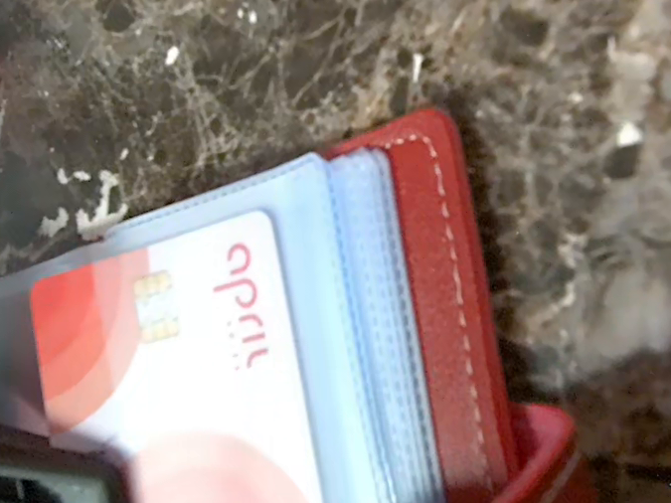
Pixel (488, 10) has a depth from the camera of 9.4 cm.
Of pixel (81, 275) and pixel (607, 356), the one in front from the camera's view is pixel (607, 356).
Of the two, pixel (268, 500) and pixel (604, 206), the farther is pixel (268, 500).
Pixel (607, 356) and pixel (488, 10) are 4.8 cm apart.
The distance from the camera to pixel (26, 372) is 15.8 cm.
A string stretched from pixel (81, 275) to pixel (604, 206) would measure 10.6 cm.
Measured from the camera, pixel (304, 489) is 10.8 cm away.
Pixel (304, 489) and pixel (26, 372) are 8.1 cm apart.
